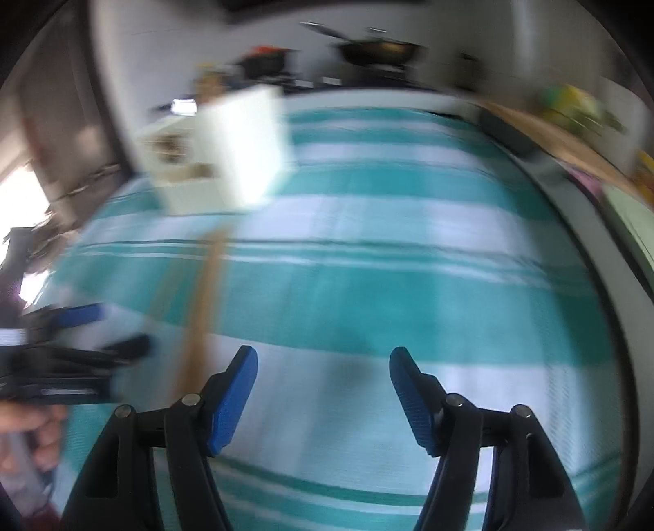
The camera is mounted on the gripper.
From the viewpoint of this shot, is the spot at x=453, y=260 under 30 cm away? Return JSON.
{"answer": true}
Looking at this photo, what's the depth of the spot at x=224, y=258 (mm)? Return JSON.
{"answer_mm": 213}
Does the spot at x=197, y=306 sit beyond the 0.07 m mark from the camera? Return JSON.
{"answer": true}
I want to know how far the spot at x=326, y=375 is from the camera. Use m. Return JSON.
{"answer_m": 0.135}
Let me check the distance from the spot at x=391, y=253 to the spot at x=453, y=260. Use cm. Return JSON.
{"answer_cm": 5.1}
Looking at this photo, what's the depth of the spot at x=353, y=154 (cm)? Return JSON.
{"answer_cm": 32.7}
